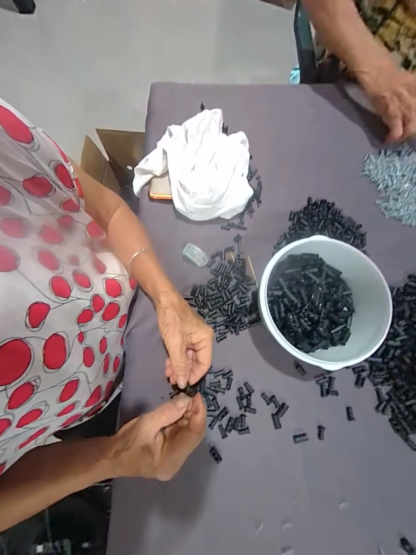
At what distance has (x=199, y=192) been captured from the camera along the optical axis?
1.084ft

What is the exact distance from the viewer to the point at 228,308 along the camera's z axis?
332 mm

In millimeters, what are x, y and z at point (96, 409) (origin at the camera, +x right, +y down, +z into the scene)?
(-192, 227, 357)

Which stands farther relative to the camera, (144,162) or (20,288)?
(144,162)

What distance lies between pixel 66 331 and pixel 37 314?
39mm

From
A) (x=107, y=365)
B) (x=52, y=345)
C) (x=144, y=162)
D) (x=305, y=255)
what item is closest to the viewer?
(x=52, y=345)

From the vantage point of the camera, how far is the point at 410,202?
1.198 feet

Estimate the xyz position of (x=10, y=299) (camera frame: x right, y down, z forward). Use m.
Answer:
(-0.149, 0.017, 0.157)

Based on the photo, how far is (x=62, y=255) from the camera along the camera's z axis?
210 millimetres

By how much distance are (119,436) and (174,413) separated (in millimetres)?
68

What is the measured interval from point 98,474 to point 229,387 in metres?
0.18

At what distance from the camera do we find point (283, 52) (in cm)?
138.4

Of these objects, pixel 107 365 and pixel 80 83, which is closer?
pixel 107 365

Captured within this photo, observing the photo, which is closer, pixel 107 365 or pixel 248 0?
pixel 107 365

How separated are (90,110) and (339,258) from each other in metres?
1.27

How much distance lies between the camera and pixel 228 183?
1.094 feet

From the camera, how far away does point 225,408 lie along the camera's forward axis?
30.1 centimetres

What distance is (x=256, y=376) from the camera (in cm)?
31.6

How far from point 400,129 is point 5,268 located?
1.860ft

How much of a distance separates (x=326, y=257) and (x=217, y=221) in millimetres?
186

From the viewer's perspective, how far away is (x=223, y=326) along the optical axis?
12.91 inches

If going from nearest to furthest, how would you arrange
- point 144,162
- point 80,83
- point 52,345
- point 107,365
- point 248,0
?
point 52,345 < point 107,365 < point 144,162 < point 80,83 < point 248,0

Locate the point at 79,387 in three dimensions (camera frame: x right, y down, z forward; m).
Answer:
(-0.143, 0.123, 0.232)
